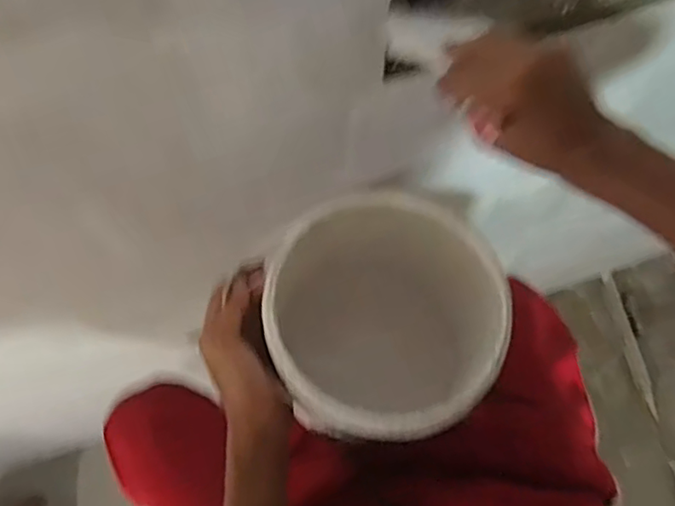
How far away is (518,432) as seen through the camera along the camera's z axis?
1.735 feet

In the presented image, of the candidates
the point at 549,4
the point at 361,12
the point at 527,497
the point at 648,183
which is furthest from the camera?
the point at 549,4

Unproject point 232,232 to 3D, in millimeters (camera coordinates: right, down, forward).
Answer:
(-159, -30, 901)

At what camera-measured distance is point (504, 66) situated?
398mm

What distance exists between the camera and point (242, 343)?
18.09 inches

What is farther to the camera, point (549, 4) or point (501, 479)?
point (549, 4)

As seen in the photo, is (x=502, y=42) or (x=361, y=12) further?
(x=361, y=12)

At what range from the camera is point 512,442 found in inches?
20.63

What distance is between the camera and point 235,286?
0.478 m

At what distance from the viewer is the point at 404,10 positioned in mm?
598

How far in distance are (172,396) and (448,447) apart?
0.990 ft

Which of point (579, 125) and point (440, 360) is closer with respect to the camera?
point (579, 125)

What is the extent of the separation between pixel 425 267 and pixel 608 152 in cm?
20.0

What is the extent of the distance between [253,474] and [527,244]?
2006 mm

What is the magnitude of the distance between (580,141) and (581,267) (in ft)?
6.433

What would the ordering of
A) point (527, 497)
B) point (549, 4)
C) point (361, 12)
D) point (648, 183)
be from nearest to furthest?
point (648, 183) < point (527, 497) < point (361, 12) < point (549, 4)

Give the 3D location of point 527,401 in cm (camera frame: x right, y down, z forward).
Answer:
(17.5, 13.7, 54.9)

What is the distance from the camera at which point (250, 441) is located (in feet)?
1.402

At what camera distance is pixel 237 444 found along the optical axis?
1.400 feet

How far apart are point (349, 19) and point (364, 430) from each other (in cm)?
36.3

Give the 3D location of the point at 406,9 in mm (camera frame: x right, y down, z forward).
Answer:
(69, -244, 598)

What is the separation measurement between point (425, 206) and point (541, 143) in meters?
0.107

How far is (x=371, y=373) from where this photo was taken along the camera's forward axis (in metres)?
0.564
